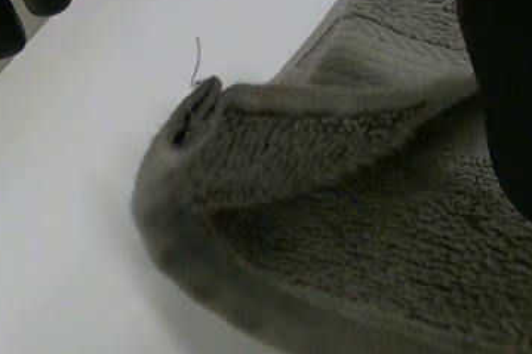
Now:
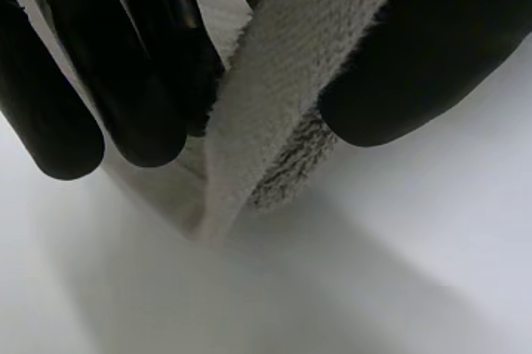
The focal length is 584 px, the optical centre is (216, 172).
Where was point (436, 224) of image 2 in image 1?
out of view
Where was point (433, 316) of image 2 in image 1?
out of view
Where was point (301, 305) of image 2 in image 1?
out of view
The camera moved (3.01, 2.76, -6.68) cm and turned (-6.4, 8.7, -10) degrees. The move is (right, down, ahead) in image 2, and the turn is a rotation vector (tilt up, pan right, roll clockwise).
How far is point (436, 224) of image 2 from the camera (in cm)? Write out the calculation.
Same point in image 1: out of view, so can't triangulate
Depth ~ 16.5 cm
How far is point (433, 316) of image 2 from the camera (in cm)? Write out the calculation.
Same point in image 1: out of view, so can't triangulate
Depth ~ 15.2 cm
